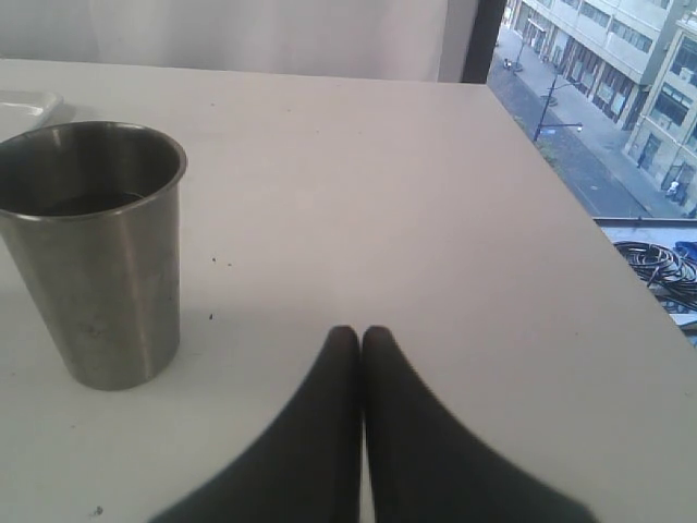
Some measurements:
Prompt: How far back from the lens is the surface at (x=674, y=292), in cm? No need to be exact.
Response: 117

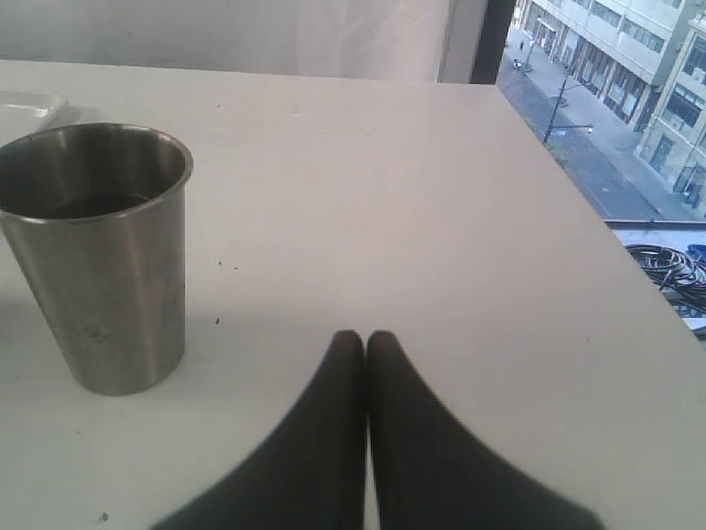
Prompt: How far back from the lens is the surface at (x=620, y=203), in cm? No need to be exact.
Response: 188

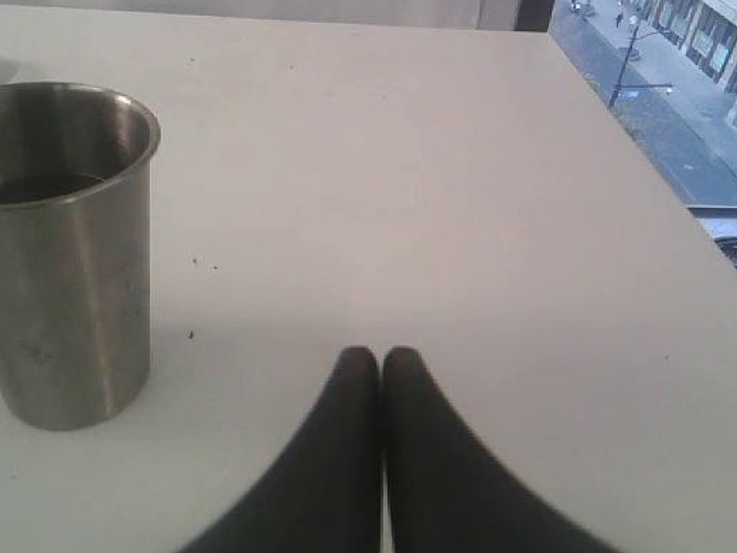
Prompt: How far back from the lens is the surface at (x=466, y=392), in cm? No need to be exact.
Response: 34

